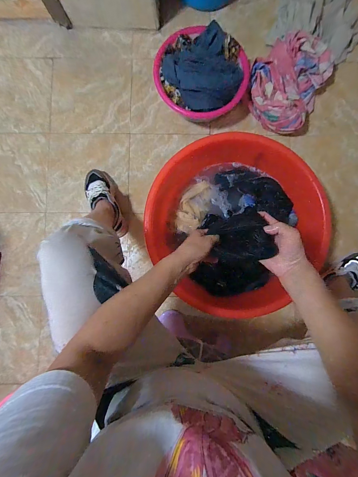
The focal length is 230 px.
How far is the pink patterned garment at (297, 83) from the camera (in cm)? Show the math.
Edge pixels: (312, 35), (262, 127)
Physical span ≈ 37.1 cm
Span in the image = √((312 − 262)² + (127 − 35)²) = 105 px
Depth = focal length × physical span ÷ span in the image = 230 × 37.1 ÷ 105 = 81.3 cm
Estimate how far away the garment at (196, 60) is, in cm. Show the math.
Edge pixels: (213, 20), (213, 111)
Physical span ≈ 29.9 cm
Span in the image = 111 − 20 = 91 px
Depth = focal length × physical span ÷ span in the image = 230 × 29.9 ÷ 91 = 75.6 cm
